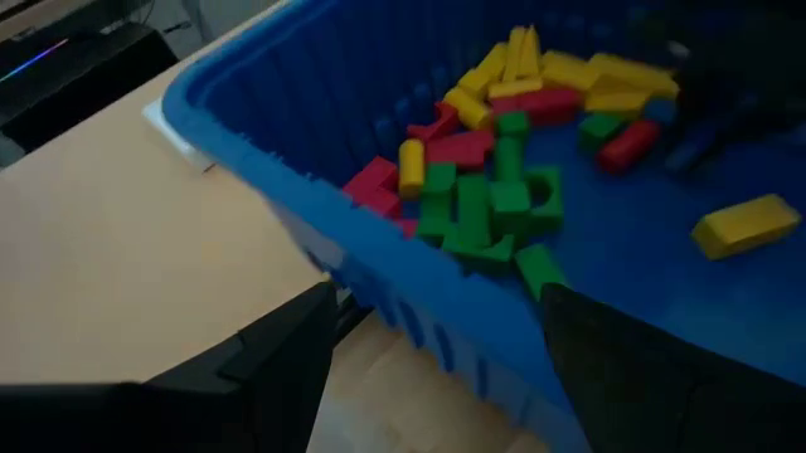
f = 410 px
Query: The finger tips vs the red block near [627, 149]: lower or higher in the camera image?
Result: lower
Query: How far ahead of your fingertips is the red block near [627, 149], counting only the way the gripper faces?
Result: 31.0 cm
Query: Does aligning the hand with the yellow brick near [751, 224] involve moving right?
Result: yes
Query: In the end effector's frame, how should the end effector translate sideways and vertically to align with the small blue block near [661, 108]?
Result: right by 25.2 cm, up by 3.1 cm
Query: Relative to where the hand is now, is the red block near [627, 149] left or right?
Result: right
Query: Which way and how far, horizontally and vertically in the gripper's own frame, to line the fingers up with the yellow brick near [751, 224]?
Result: right by 27.3 cm, down by 5.4 cm
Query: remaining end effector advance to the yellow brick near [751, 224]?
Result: 21.8 cm
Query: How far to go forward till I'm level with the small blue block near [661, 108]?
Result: 33.9 cm
